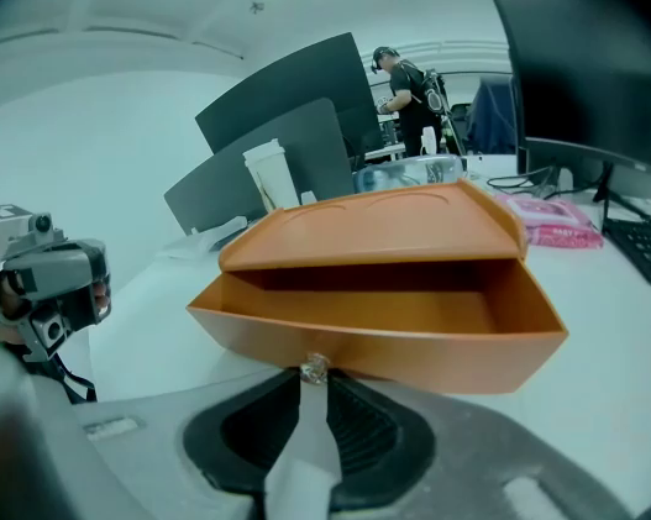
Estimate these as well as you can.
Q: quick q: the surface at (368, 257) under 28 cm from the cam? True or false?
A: true
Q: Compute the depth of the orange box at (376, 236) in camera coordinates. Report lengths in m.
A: 0.132 m
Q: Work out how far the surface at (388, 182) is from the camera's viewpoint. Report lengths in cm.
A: 44.2 cm
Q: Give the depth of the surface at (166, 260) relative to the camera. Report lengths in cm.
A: 66.5 cm
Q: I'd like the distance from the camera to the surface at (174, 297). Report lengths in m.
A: 0.323 m
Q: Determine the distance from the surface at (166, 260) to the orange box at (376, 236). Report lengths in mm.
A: 914 mm
